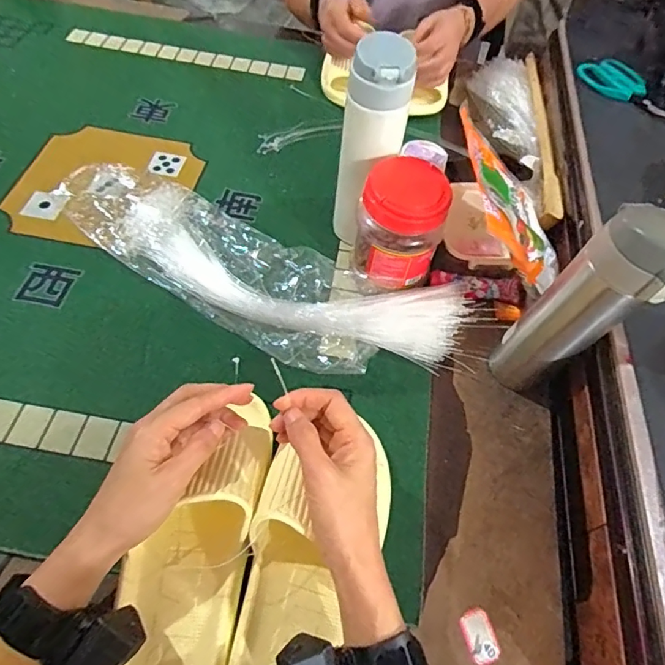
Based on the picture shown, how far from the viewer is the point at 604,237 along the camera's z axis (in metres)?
0.386

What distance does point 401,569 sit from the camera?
41.7 centimetres

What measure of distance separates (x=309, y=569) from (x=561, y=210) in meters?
0.493

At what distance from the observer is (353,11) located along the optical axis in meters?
0.699

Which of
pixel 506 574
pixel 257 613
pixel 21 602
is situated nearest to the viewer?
pixel 21 602

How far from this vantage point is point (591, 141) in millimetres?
606

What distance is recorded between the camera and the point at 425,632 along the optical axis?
397 millimetres

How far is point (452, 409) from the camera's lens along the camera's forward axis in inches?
19.88

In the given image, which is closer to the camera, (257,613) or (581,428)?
(257,613)

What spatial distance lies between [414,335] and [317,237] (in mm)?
203

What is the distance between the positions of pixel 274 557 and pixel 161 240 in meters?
0.357

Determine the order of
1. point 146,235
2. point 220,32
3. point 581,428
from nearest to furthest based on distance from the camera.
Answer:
point 581,428 < point 146,235 < point 220,32

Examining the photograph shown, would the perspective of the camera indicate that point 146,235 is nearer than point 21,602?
No

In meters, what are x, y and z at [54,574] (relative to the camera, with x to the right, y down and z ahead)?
(-0.183, 0.160, 0.324)

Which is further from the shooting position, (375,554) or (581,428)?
(581,428)

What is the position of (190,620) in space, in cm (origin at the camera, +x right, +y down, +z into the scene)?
(-10.8, 21.8, 37.2)

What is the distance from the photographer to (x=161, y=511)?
13.49 inches

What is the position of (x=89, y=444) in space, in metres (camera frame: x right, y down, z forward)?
(-0.224, 0.104, 0.454)

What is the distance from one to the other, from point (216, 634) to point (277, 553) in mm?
70

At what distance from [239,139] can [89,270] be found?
0.287 m

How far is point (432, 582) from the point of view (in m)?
0.418

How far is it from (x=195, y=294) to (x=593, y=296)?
1.281 ft

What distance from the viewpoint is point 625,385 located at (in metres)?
0.420
